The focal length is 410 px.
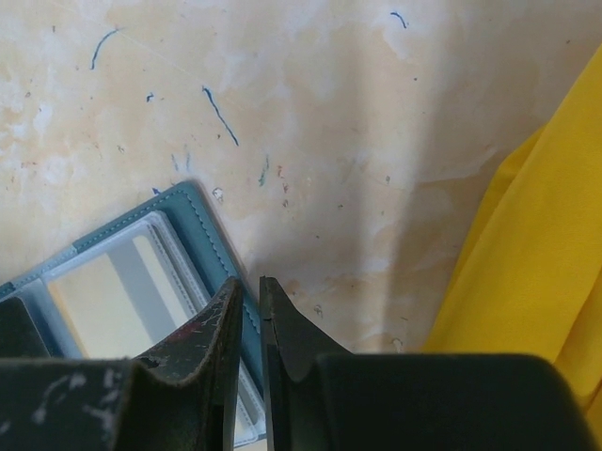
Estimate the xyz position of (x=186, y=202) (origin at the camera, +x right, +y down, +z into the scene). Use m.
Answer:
(-0.043, -0.009, 0.149)

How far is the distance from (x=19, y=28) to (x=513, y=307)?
0.196 metres

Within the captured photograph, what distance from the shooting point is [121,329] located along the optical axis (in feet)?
0.507

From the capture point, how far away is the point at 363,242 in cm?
14.4

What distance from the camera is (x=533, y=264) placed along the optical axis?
0.272 ft

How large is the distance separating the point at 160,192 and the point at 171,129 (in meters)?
0.025

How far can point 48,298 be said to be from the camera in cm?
15.9

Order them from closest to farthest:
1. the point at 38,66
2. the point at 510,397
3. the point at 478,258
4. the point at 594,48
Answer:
1. the point at 510,397
2. the point at 478,258
3. the point at 594,48
4. the point at 38,66

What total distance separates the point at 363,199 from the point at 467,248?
36 mm

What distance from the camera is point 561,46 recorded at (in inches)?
4.89

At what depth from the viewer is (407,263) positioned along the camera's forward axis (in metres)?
0.142

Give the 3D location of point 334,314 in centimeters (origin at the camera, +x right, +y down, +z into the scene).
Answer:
(1.2, 3.2, 15.0)

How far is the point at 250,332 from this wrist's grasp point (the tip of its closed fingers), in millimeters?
19

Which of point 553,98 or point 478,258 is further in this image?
point 553,98

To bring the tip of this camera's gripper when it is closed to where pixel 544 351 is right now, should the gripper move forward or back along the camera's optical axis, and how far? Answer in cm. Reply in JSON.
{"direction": "back", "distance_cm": 5.8}

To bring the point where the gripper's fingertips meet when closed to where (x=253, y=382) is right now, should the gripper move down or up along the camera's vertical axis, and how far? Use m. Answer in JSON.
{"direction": "down", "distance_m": 0.038}

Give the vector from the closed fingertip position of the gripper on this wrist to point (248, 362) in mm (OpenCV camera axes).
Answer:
(-2, 30, 4)

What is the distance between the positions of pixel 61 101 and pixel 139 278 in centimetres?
7.9

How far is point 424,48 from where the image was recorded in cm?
13.0

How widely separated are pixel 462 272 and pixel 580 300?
2.7 cm

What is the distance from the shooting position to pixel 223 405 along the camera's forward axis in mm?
89

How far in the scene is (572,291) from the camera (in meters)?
0.082

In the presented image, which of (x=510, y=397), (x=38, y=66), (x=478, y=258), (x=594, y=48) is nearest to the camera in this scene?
(x=510, y=397)

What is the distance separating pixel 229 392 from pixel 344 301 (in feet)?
0.185

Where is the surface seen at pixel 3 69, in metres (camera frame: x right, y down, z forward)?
(-0.124, -0.065, 0.157)

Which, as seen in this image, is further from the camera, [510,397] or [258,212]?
[258,212]
